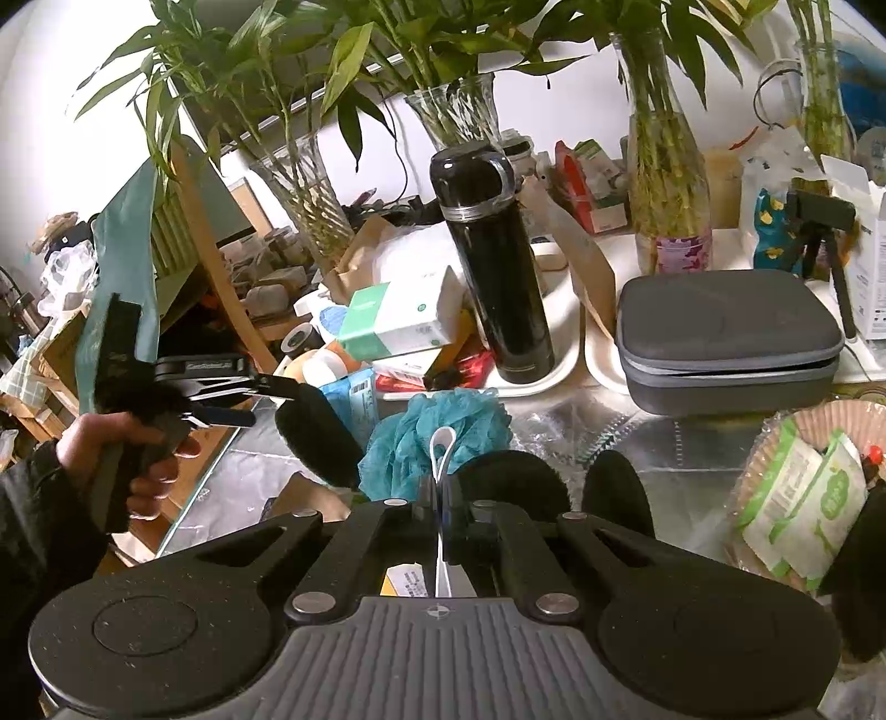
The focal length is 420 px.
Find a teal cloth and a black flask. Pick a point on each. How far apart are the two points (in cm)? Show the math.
Teal cloth: at (395, 463), depth ≈ 29.0 cm
Black flask: at (472, 178), depth ≈ 28.1 cm
Gap across the image ≈ 21.6 cm
Depth gap = 29.0 - 28.1 = 0.9 cm
Distance = sqrt(gap across the image^2 + depth gap^2) = sqrt(21.6^2 + 0.9^2) = 21.6 cm
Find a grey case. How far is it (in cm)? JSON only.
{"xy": [721, 341], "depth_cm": 26.2}
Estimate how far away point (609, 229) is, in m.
0.691
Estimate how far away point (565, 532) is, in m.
0.079
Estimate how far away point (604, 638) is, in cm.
4.7
